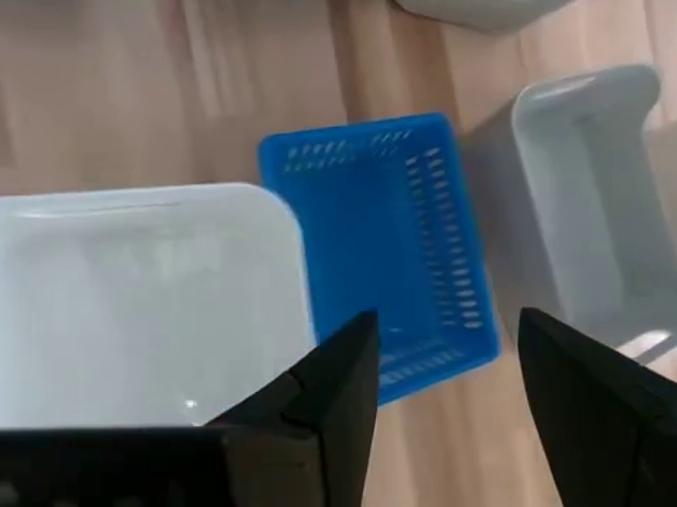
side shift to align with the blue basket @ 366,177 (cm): left by 3.9
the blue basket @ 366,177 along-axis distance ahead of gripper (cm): 22.4
